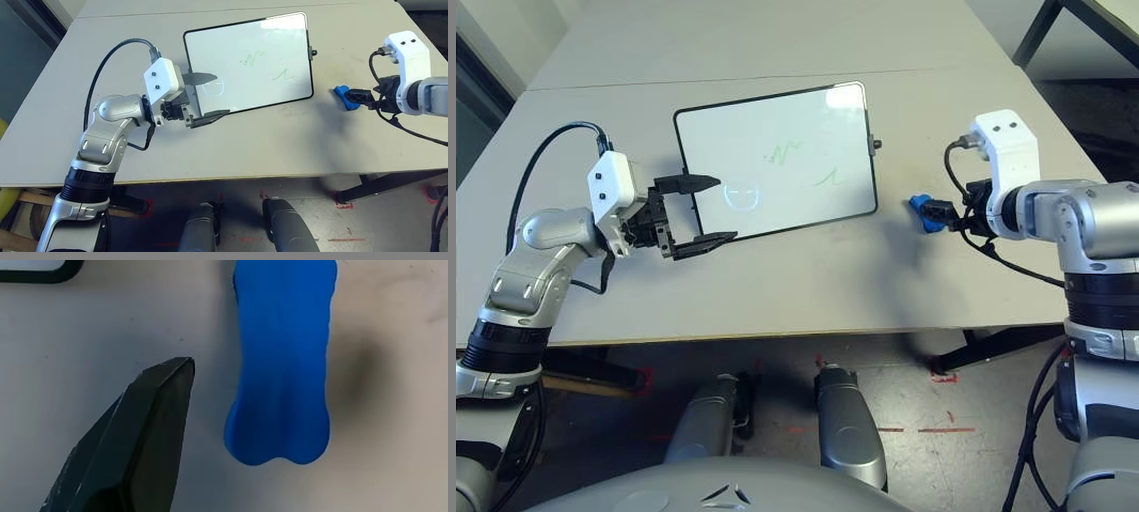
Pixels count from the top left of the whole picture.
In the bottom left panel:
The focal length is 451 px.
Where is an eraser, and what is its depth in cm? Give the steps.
Position in the image: (283, 351)
Edge pixels: (242, 354), (326, 358)
Size in pixels = √((326 − 242)² + (358 − 354)²) = 84 px
Physical size ≈ 2.5 cm
Depth = focal length × physical size ÷ size in pixels = 451 × 2.5 ÷ 84 = 13.4 cm
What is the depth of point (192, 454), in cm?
15.1
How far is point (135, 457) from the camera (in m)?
0.079
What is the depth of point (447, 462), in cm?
14.6
